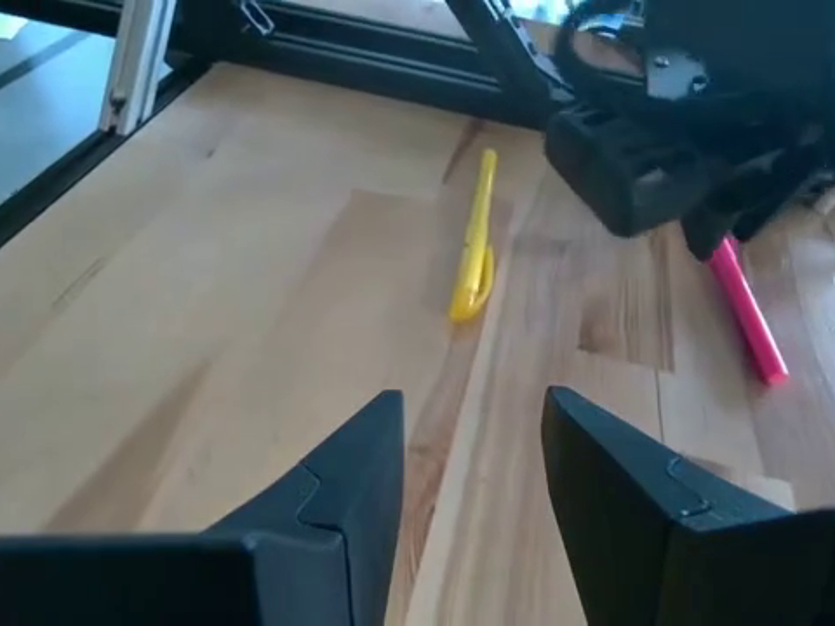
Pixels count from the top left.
Operator: Give me the side offset to the yellow pen at 472,261, measured from the fingertips.
Robot: right by 1.6 centimetres
